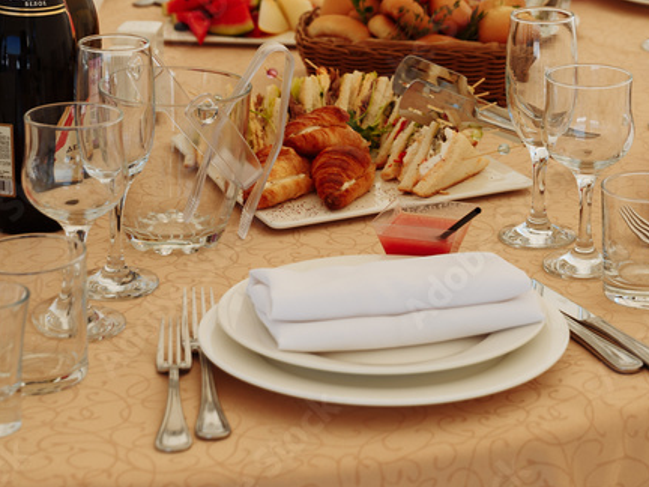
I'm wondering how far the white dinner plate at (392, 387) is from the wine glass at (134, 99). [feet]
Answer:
1.1ft
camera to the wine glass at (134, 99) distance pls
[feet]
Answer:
5.4ft
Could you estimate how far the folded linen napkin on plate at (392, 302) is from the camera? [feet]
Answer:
5.0ft
